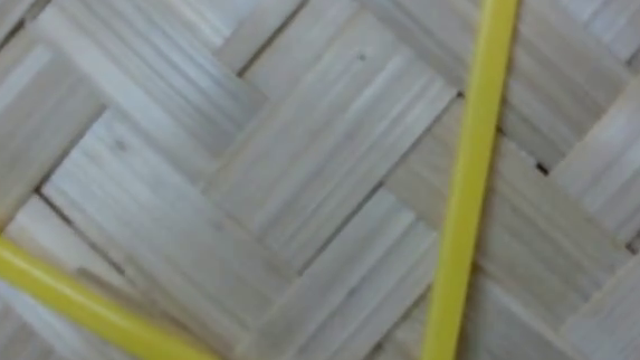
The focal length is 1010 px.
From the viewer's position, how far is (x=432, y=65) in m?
0.13

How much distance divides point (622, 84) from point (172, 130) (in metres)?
0.06

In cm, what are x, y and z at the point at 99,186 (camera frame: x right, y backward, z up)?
(-2.8, -13.2, -0.1)

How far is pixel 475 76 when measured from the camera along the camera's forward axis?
0.409 feet

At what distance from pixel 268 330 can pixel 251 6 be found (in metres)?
0.04

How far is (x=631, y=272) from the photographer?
0.12 m

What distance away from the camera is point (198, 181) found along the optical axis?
0.13 meters

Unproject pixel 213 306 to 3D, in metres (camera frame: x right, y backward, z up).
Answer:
(-0.014, -0.131, -0.016)

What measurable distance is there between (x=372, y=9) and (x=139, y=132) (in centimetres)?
3.3

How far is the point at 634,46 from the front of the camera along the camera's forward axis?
0.406ft

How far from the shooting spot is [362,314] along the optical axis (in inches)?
5.05

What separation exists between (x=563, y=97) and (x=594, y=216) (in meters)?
0.01

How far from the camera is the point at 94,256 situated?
132 millimetres

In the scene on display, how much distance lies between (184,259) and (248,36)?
30mm

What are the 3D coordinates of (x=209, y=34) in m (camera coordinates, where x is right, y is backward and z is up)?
(-0.013, -0.127, 0.018)

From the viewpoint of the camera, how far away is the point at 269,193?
0.13 metres

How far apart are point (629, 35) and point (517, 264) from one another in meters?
0.03

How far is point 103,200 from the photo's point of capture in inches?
5.19
